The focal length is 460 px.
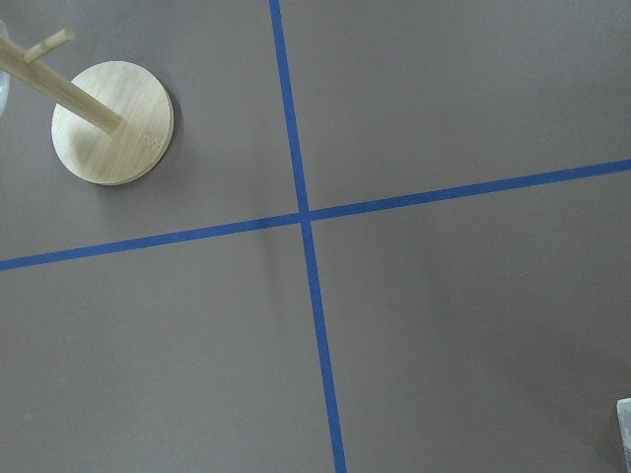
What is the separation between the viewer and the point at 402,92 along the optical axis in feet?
1.460

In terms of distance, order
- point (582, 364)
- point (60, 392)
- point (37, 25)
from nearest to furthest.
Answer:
point (582, 364) < point (60, 392) < point (37, 25)

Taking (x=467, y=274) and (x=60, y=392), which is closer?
(x=467, y=274)

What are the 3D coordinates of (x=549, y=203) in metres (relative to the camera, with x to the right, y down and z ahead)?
(0.214, -0.033, 0.420)

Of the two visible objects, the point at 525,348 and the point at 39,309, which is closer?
the point at 525,348

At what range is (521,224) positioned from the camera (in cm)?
42.1

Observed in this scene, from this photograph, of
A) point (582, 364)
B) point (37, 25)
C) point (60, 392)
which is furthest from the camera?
point (37, 25)

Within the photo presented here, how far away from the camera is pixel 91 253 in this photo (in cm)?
46.5

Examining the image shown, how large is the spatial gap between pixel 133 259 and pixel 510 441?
39.2cm

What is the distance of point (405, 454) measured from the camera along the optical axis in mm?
413

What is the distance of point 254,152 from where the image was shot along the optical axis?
0.456 metres

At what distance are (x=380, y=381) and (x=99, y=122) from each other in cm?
36.0

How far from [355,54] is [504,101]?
150 mm

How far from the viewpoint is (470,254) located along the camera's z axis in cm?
42.4

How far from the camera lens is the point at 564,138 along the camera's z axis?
42.4 centimetres

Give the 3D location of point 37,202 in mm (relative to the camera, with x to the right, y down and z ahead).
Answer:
(-290, -38, 477)

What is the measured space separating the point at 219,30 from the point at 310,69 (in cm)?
10.6

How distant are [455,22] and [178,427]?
0.474 meters

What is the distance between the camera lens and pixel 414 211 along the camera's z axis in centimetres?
43.3

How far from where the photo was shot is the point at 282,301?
17.27 inches

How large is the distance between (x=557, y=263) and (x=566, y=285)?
21 millimetres

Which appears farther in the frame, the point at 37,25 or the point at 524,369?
the point at 37,25

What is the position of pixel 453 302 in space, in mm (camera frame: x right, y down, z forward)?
(126, 58, 421)
